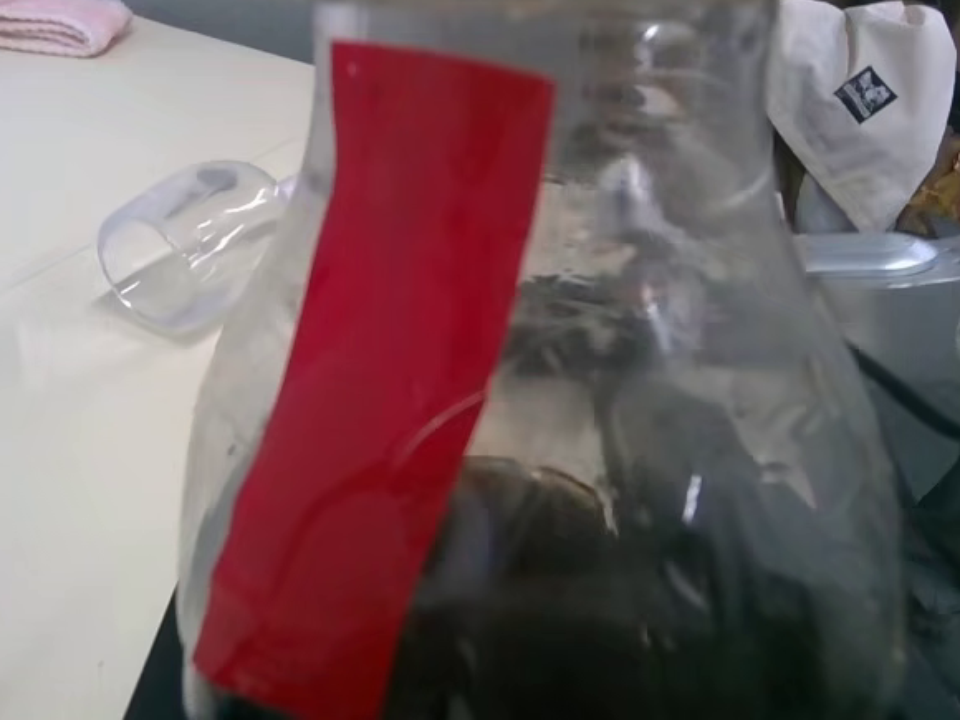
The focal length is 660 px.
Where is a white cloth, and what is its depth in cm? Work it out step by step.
Position in the image: (863, 106)
Endpoints: (847, 214), (869, 6)
Apparent size = sqrt((869 - 847)^2 + (214 - 6)^2) = 209 px
Real size ≈ 27.1 cm
Depth = focal length * real size / apparent size = 660 * 27.1 / 209 = 85.6 cm
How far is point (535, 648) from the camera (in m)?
0.069
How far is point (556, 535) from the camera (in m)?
0.085
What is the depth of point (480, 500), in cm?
8.8
